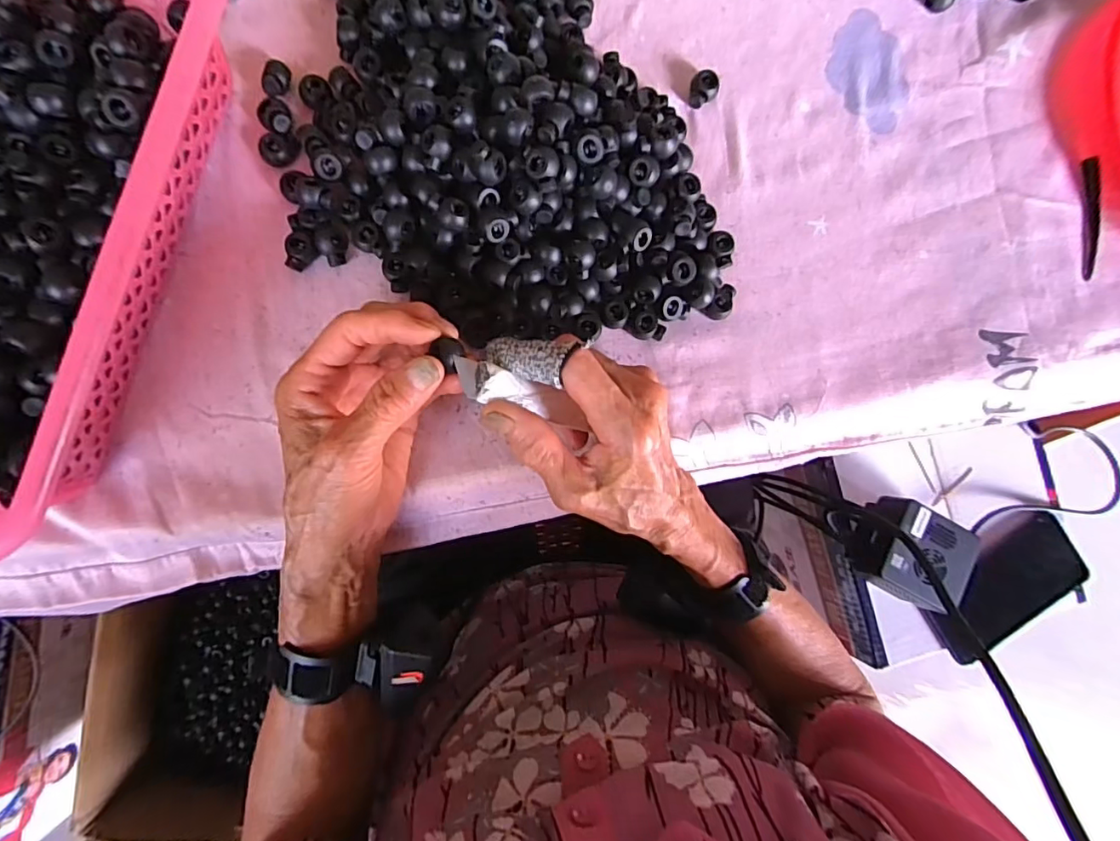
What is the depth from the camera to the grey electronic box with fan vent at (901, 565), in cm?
47.7
